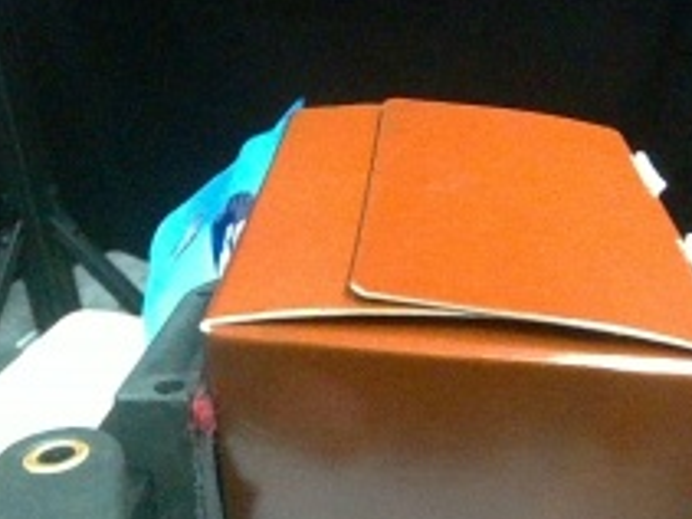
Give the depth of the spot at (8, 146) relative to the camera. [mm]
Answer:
1418 mm
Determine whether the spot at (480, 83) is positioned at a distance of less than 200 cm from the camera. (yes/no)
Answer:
yes
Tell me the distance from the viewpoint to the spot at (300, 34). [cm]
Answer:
117.9 cm
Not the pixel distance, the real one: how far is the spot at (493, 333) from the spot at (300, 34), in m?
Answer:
1.171 m
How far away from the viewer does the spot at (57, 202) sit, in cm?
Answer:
151.8 cm
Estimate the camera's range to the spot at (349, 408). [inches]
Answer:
2.8 in
